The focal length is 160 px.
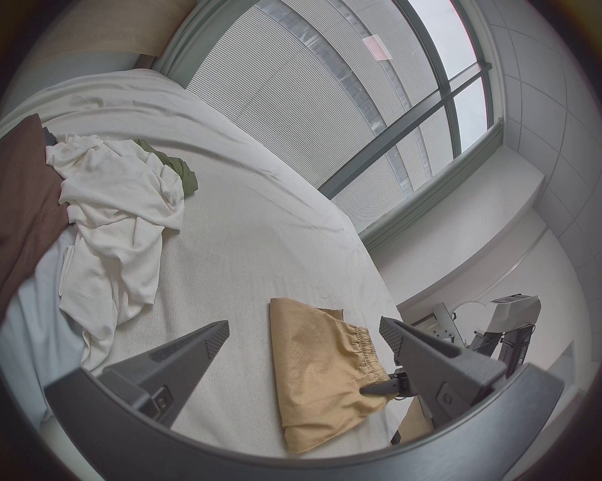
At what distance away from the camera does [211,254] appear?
24.5 centimetres

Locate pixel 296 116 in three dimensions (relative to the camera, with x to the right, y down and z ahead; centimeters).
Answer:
(-2.6, -87.1, 97.0)

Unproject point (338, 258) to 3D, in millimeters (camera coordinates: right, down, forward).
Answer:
(159, 73, 667)

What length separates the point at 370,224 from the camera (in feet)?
5.88

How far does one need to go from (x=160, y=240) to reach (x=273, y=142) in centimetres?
114.8

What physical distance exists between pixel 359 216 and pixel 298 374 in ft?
5.52

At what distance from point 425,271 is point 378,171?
4.082 ft

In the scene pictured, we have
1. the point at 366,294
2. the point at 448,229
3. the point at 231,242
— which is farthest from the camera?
the point at 448,229

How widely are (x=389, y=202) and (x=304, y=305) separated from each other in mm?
1720

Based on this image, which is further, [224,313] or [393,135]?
[393,135]

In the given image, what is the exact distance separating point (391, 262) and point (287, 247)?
1.84 meters

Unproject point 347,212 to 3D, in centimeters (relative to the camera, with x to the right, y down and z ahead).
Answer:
(48.5, -29.2, 161.1)

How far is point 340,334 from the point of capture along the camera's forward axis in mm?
294

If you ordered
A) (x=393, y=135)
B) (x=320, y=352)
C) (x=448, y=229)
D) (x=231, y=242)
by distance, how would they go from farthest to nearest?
(x=448, y=229) → (x=393, y=135) → (x=231, y=242) → (x=320, y=352)

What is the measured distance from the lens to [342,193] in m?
1.45

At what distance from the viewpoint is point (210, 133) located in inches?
18.56

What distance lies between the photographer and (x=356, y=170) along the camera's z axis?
1274 mm

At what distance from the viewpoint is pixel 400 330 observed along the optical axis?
69 mm

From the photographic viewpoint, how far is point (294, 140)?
1.09 meters

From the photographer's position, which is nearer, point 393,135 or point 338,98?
point 338,98

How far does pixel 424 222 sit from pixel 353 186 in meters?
1.11

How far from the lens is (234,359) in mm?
172

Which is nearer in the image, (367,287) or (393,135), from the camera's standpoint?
(367,287)
